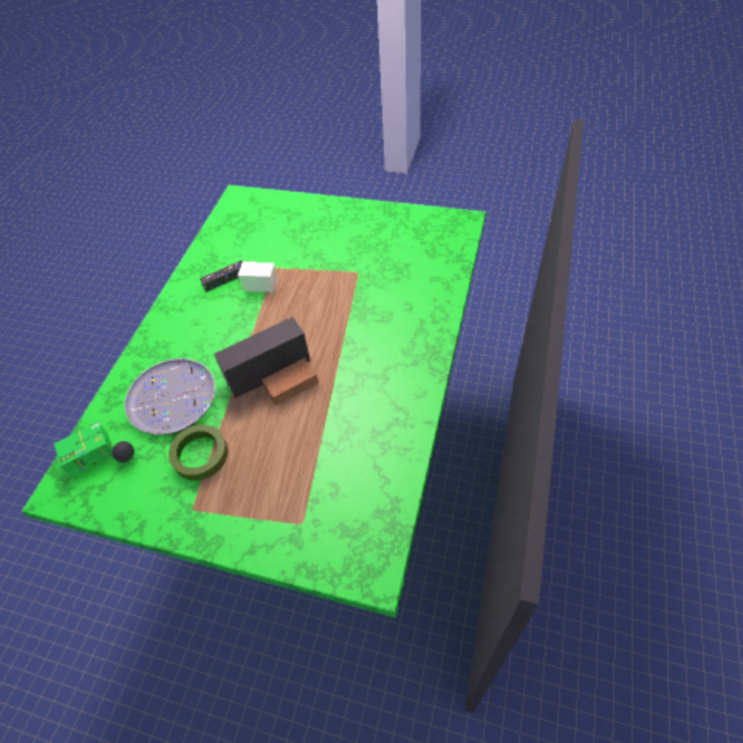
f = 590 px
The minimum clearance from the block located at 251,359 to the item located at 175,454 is 3 inches.
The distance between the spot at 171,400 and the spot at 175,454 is 6 inches.
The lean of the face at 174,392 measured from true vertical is 90°.
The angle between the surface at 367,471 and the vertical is 90°.
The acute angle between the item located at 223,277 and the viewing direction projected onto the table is 63°.
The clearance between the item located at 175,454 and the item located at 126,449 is 3 inches.
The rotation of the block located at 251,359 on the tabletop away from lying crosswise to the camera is 31°.
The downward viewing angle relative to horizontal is 53°.
